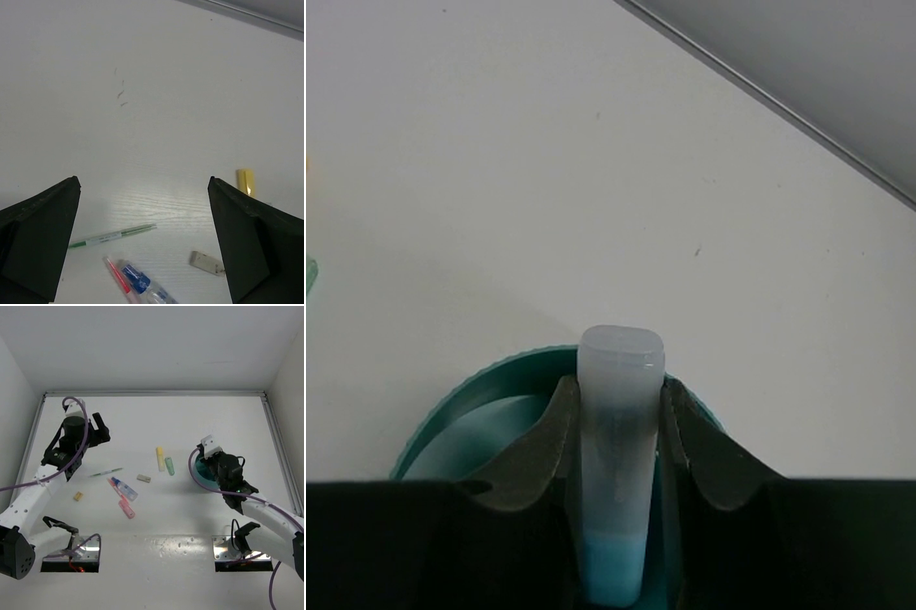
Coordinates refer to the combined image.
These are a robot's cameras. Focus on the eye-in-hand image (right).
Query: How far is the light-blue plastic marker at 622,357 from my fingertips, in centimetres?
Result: I'd put it at 1.7 centimetres.
